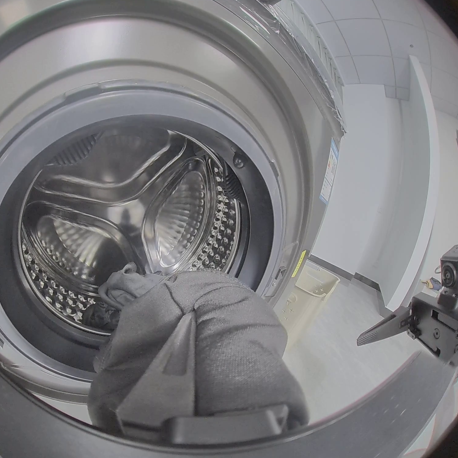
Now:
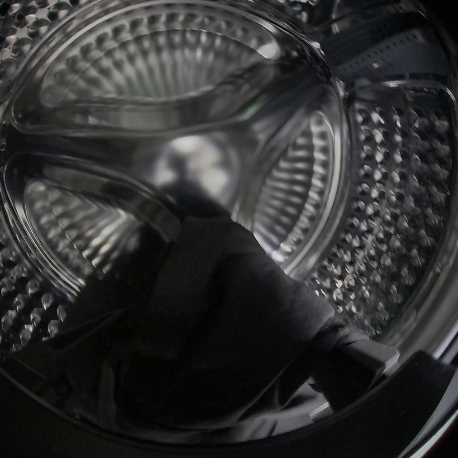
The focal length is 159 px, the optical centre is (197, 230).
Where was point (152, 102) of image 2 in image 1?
[108, 187]
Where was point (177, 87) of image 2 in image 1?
[118, 181]
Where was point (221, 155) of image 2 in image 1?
[136, 208]
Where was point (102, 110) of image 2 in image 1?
[86, 188]
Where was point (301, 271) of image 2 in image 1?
[190, 255]
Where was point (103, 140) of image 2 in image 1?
[88, 202]
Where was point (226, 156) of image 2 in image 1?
[139, 208]
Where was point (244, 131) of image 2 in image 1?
[146, 197]
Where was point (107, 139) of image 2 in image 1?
[90, 202]
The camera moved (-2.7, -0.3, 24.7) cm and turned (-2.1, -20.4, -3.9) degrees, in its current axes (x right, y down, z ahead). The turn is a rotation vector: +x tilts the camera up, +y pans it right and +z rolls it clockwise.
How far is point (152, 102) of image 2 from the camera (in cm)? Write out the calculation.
Same point in image 1: (108, 187)
Lens distortion: too large to triangulate
Estimated depth ≈ 11.5 cm
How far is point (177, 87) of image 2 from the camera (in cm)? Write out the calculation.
Same point in image 1: (118, 181)
Lens distortion: too large to triangulate
Estimated depth ≈ 11.1 cm
